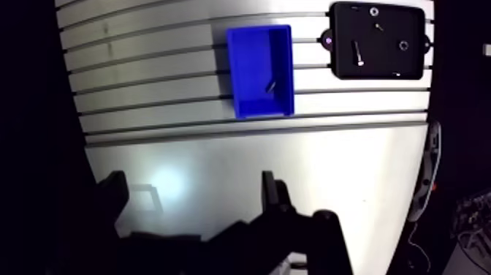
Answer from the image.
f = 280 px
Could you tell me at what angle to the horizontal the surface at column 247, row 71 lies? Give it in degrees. Around 2°.
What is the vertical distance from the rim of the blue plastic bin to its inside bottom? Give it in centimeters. Around 7.1 centimeters.
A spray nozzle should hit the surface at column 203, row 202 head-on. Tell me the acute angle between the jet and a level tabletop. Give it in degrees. Around 90°.
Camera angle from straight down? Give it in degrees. Around 22°.
